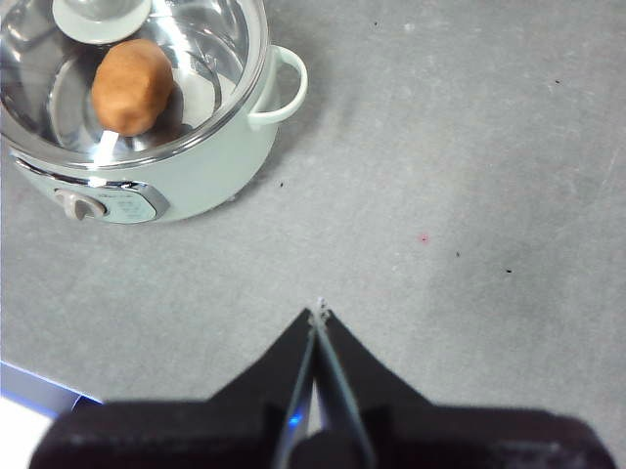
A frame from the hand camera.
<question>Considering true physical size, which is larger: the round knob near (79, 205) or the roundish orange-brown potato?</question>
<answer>roundish orange-brown potato</answer>
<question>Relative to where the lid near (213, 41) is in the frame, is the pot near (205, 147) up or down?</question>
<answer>down</answer>
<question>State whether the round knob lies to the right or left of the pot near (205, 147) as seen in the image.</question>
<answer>left</answer>
